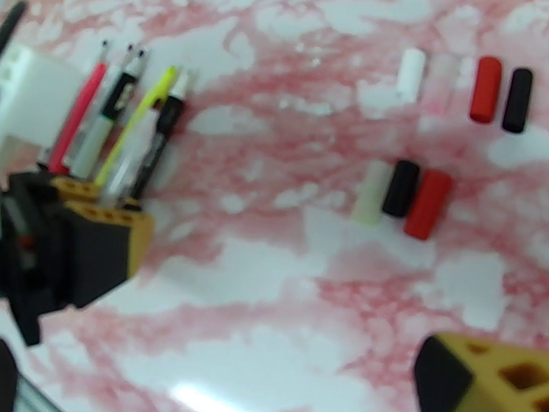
Query: A robot ignoring depth compares the image sizes of the black pen at pixel (170,113) and the small red pen cap at pixel (435,188). Would it overestimate or underestimate the true size of the black pen at pixel (170,113) relative to the small red pen cap at pixel (435,188)?
Result: underestimate
Query: With the origin at the white pen at pixel (117,101) and x increasing to the left in the image, is the small red pen cap at pixel (435,188)'s x coordinate negative or positive?
Result: negative
Query: After applying np.flipud to the image, which would appear higher, the white pen at pixel (117,101) or the small red pen cap at pixel (435,188)?
Result: the small red pen cap
Query: If the robot must leave behind whichever item appears nearer the bottom of the photo, which of the black pen at pixel (170,113) or the small red pen cap at pixel (435,188) does it take?
Result: the black pen
Query: If you edit the photo so the small red pen cap at pixel (435,188) and the white pen at pixel (117,101) trade places, would the small red pen cap at pixel (435,188) then be on the left or right of the white pen at pixel (117,101)?
Result: left
